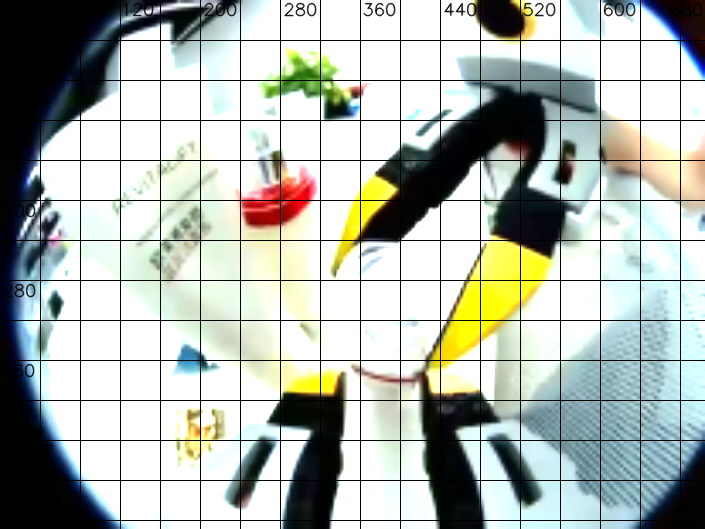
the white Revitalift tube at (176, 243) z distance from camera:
1.7 inches
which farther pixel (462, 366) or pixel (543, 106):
Pixel (462, 366)
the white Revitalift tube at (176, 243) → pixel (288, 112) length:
2.4 inches
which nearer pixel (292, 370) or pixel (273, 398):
Pixel (292, 370)
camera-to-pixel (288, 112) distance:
2.7 inches
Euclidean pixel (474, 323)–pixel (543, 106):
4.0 inches
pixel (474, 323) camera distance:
2.4 inches
